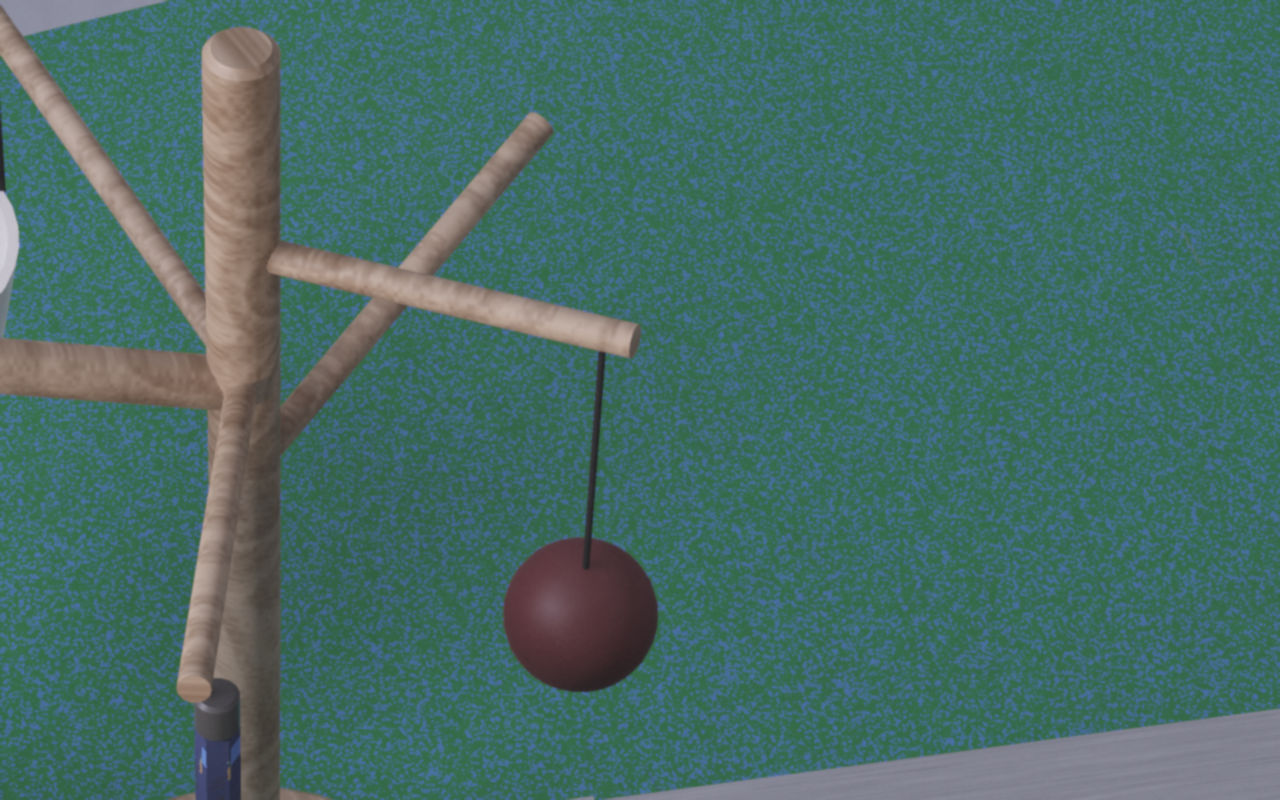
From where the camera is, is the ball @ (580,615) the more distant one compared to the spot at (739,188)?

No.

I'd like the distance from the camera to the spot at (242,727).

4.1 ft.

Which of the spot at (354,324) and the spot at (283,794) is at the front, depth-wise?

The spot at (354,324).

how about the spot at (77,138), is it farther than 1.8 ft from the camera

Yes.

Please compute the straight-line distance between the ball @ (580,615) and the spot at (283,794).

0.8 ft.

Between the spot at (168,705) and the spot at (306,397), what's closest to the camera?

The spot at (306,397).

